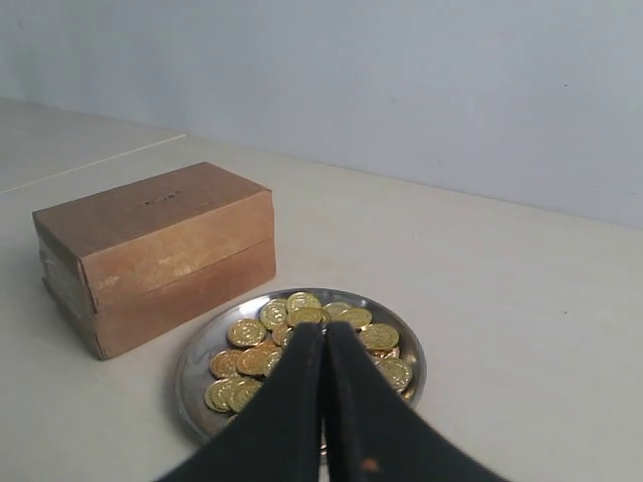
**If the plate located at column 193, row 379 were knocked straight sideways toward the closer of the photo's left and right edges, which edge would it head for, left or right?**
left

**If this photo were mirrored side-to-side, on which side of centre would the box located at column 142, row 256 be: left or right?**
right

